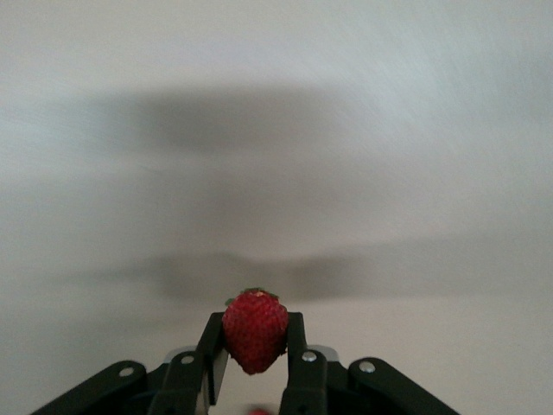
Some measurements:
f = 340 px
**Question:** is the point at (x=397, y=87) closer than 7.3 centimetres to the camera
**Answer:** No

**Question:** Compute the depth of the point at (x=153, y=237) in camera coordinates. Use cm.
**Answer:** That's 21 centimetres.

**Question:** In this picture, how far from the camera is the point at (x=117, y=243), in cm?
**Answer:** About 21 centimetres from the camera.

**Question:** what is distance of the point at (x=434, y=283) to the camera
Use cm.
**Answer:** Depth: 20 centimetres.

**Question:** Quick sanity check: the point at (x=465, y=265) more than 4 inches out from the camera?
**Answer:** Yes

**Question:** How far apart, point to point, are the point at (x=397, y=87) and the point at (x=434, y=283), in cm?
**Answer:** About 12 centimetres apart.

